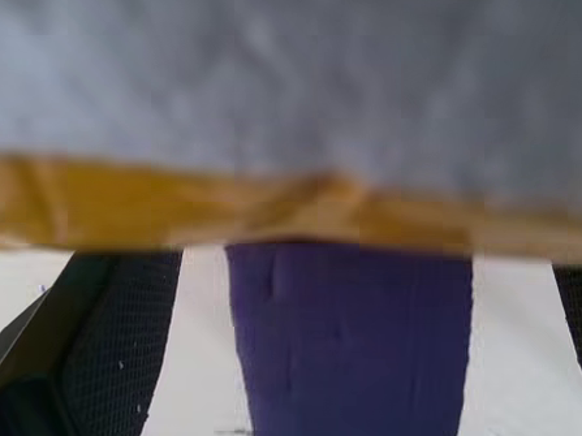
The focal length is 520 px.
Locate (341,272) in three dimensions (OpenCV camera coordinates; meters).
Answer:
(0.007, 0.007, 0.067)

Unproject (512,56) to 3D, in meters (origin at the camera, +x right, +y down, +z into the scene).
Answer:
(0.023, -0.017, 0.052)

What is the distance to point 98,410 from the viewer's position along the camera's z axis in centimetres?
6.8

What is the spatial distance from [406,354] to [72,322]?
4.3cm

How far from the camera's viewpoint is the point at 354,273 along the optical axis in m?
0.067

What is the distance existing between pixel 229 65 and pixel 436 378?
4.8 centimetres

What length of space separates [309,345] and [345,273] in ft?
0.035

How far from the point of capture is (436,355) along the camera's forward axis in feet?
0.224

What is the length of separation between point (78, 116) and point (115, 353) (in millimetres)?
32

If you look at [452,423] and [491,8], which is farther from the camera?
[452,423]

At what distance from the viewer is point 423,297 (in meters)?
0.066

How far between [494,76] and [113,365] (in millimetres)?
60

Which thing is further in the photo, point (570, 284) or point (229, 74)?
point (570, 284)

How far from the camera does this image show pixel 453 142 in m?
0.059

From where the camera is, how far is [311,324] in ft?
0.224

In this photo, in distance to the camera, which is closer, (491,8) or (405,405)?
(491,8)

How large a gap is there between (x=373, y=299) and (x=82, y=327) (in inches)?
1.43

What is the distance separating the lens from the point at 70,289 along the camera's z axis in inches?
2.77

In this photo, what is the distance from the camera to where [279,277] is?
0.220 feet

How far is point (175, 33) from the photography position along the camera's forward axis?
0.052 metres

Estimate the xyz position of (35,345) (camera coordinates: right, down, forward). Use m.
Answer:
(-0.030, 0.015, 0.063)
